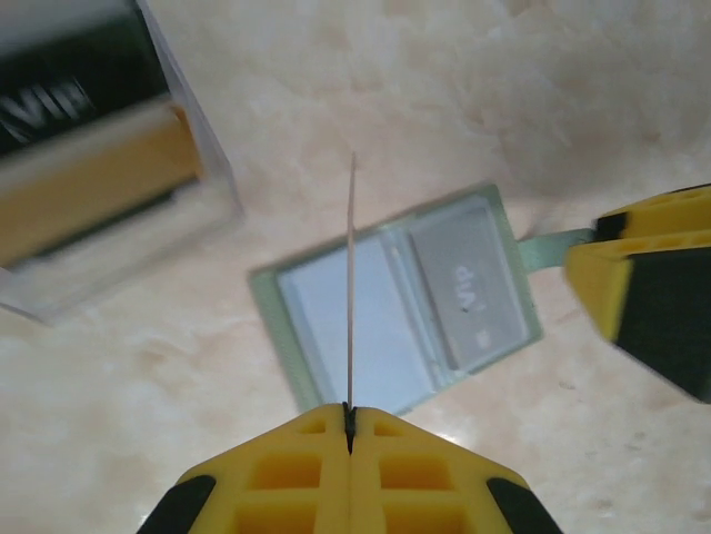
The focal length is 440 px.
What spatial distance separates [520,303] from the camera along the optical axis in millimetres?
274

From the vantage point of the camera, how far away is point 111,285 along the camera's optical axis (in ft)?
0.671

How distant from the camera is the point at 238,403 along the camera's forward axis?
0.223m

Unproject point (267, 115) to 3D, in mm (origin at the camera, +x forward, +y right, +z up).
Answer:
(228, -42, 81)

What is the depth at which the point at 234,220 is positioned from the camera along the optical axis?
0.222 metres

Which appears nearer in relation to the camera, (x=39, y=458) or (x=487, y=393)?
(x=39, y=458)

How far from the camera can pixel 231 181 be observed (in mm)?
222

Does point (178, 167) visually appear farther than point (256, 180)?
No

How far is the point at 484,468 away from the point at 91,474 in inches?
8.09

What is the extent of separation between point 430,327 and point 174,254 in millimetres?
143

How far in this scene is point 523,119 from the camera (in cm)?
28.0

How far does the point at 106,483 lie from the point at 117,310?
0.266 ft

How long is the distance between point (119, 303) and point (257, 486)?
0.168 m

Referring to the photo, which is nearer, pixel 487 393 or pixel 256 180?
pixel 256 180

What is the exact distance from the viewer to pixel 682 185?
32.5 centimetres

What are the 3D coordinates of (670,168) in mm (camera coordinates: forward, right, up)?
(321, 240, 76)

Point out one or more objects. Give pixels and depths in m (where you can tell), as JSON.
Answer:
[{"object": "transparent tray", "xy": [101, 167]}, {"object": "thin tan card", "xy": [351, 279], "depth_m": 0.236}, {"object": "holder", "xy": [394, 302], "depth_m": 0.244}]

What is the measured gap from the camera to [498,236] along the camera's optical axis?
0.268 metres
